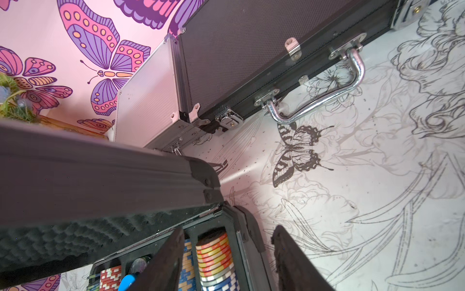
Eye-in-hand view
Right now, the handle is 0.20 m from the gripper tips.
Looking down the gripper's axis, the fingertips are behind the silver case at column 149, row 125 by 0.21 m.
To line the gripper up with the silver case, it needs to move 0.14 m to the left.
